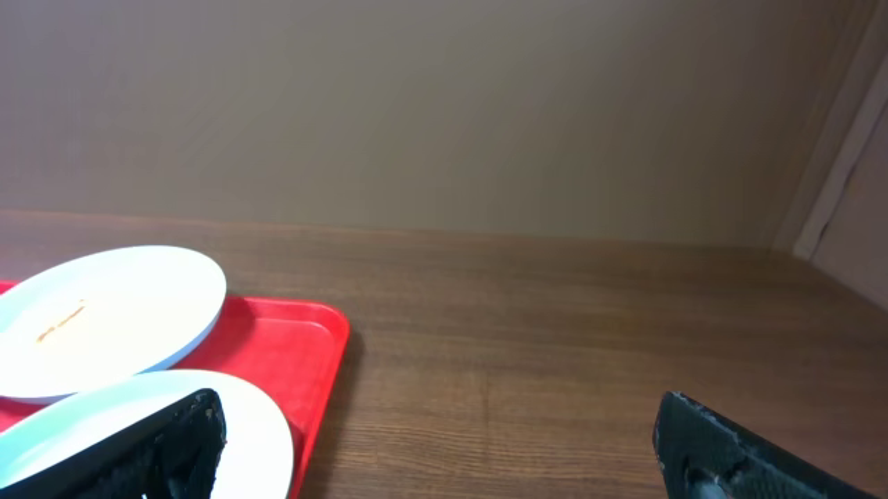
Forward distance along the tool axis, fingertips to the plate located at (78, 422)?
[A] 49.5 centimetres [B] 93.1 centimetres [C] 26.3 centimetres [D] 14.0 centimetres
D
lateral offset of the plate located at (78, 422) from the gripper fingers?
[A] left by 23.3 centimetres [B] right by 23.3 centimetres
A
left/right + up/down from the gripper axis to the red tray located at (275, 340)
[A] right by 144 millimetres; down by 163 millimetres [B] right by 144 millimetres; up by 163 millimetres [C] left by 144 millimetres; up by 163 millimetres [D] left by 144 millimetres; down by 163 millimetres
D
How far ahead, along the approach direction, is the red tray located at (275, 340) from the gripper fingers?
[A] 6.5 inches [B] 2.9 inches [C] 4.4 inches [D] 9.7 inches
D
